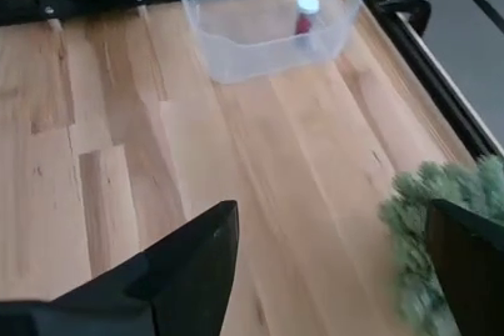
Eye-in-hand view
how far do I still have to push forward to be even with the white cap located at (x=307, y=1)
42.0 cm
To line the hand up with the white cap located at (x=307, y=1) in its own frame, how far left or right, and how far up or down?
0.2 cm left / 4.6 cm up
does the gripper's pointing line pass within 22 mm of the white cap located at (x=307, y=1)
Nope
